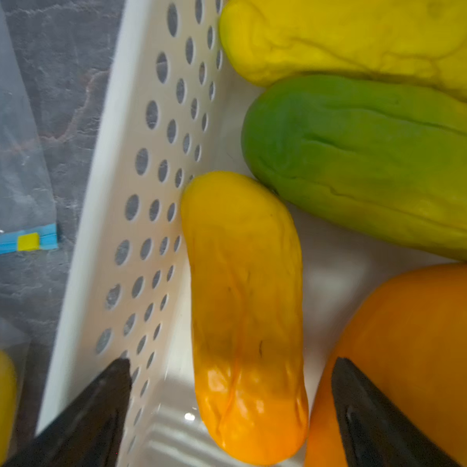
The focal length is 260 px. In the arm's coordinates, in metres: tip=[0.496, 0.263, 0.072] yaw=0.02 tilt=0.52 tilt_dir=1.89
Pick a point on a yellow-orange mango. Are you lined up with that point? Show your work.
Yellow-orange mango: at (243, 302)
Where the gripper would land: (230, 373)
Error right in the image ≈ 0.004 m
Error up in the image ≈ 0.024 m
Image right, in the arm's axes = (cos(yaw), sin(yaw)) = (cos(0.02), sin(0.02)) = (1.000, 0.020)
Image up, in the arm's axes = (-sin(yaw), cos(yaw)) = (-0.020, 1.000)
Move = error right * image right + error up * image up = 0.004 * (1.000, 0.020) + 0.024 * (-0.020, 1.000) = (0.004, 0.024) m
New position = tip + move = (0.496, 0.263) + (0.004, 0.024) = (0.500, 0.287) m
Distance to move = sqrt(0.004^2 + 0.024^2) = 0.024 m
Lined up (within 0.02 m)? 0.024 >= 0.02, so no
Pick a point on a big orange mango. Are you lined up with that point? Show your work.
Big orange mango: at (459, 364)
Where the gripper would land: (230, 373)
Error right in the image ≈ 0.071 m
Error up in the image ≈ 0.012 m
Image right, in the arm's axes = (cos(yaw), sin(yaw)) = (cos(0.02), sin(0.02)) = (1.000, 0.020)
Image up, in the arm's axes = (-sin(yaw), cos(yaw)) = (-0.020, 1.000)
Move = error right * image right + error up * image up = 0.071 * (1.000, 0.020) + 0.012 * (-0.020, 1.000) = (0.071, 0.013) m
New position = tip + move = (0.496, 0.263) + (0.071, 0.013) = (0.567, 0.276) m
Distance to move = sqrt(0.071^2 + 0.013^2) = 0.072 m
Lined up (within 0.02 m)? 0.072 >= 0.02, so no
